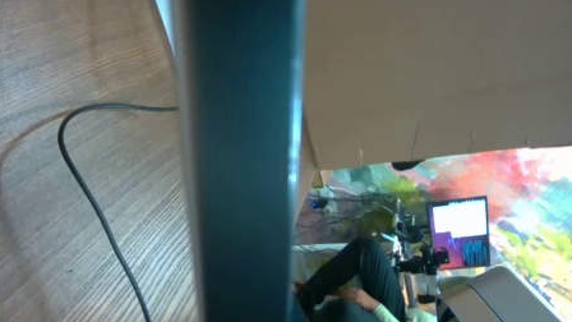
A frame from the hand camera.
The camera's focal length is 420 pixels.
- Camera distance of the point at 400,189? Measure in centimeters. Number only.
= 255.5
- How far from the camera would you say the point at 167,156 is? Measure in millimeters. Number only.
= 461
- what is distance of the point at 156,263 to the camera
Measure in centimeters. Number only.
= 42.6
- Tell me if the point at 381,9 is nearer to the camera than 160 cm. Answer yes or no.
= yes
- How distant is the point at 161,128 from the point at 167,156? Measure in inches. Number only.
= 1.3
